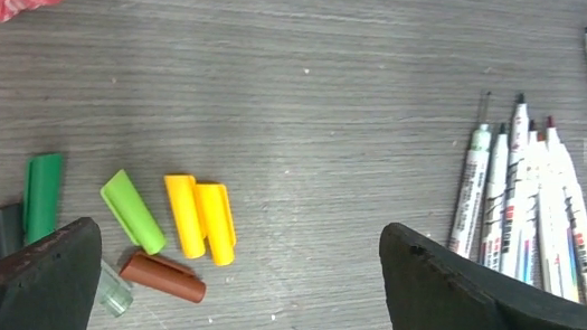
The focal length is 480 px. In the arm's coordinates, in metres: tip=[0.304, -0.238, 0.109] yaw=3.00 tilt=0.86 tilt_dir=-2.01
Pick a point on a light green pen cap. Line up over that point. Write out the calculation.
Light green pen cap: pixel (120, 195)
Going straight down, the gripper lands at: (184, 204)
Gap right in the picture ≈ -0.029 m
Gap up in the picture ≈ 0.005 m
Picture right, in the arm's axes = (cos(yaw), sin(yaw)) = (cos(3.00), sin(3.00)) = (-0.990, 0.141)
Picture up, in the arm's axes = (-sin(yaw), cos(yaw)) = (-0.141, -0.990)
Move = gap right * picture right + gap up * picture up = -0.029 * (-0.990, 0.141) + 0.005 * (-0.141, -0.990) = (0.028, -0.009) m
Target = tip + move = (0.304, -0.238) + (0.028, -0.009) = (0.332, -0.247) m
Distance to move = sqrt(0.028^2 + (-0.009)^2) = 0.029 m
Lined up before the move (within 0.02 m)? 0.029 >= 0.02, so no
